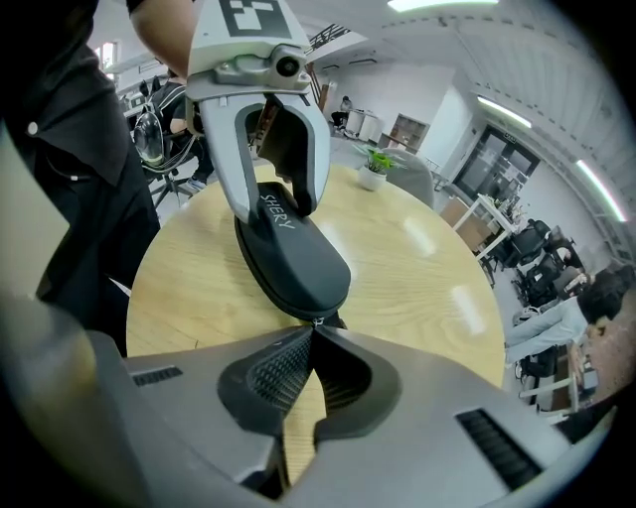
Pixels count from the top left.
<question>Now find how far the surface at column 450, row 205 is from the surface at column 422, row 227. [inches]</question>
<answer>roughly 90.0 in</answer>
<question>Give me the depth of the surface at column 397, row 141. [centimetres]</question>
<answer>Depth: 269.5 cm.</answer>
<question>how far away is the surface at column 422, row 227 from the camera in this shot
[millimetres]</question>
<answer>Estimated at 266 mm.</answer>
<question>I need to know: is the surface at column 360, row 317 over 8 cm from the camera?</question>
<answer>yes</answer>
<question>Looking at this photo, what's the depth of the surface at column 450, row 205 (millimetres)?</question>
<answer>The depth is 1663 mm.</answer>
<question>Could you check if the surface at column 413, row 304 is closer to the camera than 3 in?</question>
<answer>no</answer>
